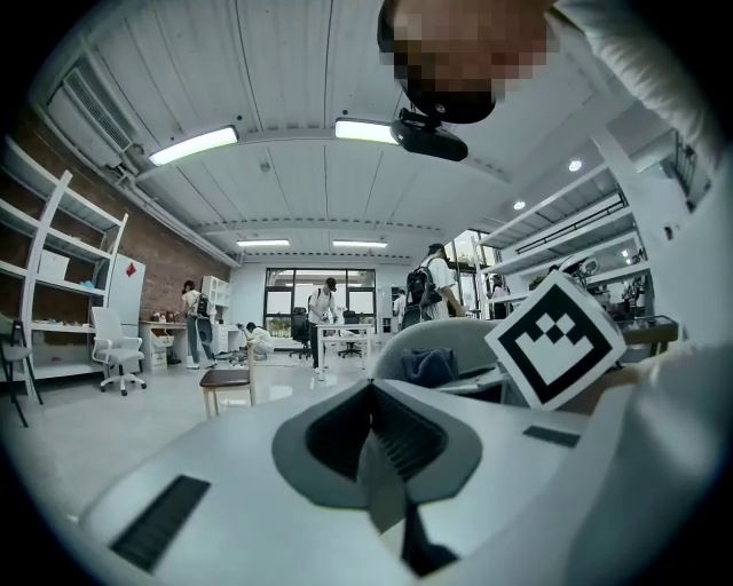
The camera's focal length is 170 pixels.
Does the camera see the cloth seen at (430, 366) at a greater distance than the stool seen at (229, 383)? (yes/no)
no
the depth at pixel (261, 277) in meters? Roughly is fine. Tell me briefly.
Roughly 4.5 m from the viewpoint.
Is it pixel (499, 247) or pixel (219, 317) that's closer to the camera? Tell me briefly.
Pixel (499, 247).
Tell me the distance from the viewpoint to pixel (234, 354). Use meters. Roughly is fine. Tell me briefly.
Maybe 3.1 m.
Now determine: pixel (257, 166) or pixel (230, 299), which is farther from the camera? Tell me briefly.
Pixel (230, 299) is further.
